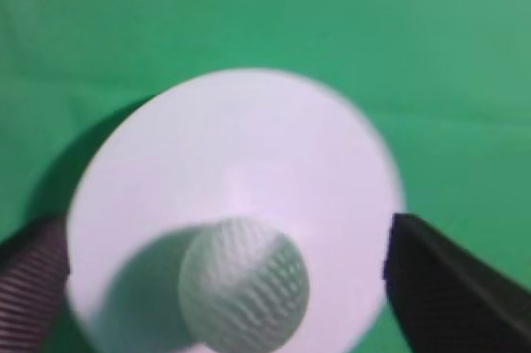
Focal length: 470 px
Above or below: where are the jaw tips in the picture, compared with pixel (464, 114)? below
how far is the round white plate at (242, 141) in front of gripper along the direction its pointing approximately 0.061m
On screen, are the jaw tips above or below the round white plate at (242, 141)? below
